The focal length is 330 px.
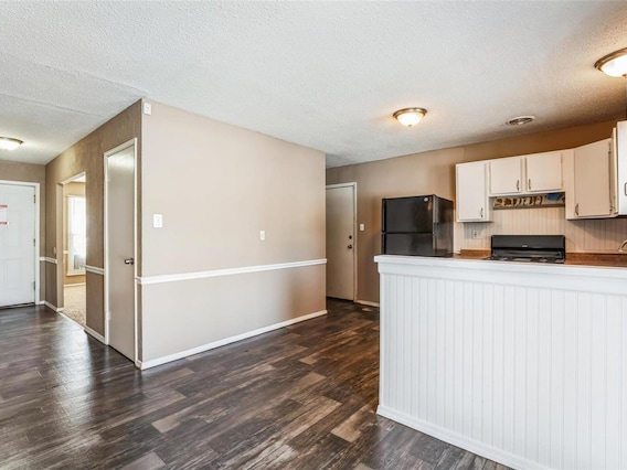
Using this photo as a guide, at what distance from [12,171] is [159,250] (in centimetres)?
433

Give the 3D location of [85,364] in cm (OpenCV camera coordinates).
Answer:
(-213, 121, 301)

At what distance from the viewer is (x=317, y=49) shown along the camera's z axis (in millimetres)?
2110

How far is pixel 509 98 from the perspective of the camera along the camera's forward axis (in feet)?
9.63

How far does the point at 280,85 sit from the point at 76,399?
2.85 metres

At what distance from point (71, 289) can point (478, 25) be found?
814cm

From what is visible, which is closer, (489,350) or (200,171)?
(489,350)

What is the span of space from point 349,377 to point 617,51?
119 inches

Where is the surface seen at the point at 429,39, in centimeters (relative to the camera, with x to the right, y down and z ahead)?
(72, -121, 202)

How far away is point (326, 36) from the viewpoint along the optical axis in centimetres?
198

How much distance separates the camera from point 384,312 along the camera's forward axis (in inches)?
86.7

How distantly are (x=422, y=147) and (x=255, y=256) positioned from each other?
109 inches

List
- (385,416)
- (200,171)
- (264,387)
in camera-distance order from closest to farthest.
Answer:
(385,416) → (264,387) → (200,171)

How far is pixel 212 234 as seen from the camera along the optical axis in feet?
11.2

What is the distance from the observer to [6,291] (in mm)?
5184

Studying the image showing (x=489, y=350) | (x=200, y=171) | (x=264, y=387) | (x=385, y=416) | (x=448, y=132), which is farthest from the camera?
(x=448, y=132)

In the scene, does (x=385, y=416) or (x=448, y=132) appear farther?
(x=448, y=132)

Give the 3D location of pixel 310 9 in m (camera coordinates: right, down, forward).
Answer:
(-0.02, -1.19, 1.72)

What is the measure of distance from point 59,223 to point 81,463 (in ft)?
15.5

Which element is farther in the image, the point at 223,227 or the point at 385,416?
the point at 223,227

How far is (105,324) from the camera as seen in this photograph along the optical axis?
3.52 m

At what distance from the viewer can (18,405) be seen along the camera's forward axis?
228cm

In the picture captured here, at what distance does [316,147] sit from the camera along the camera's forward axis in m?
4.61
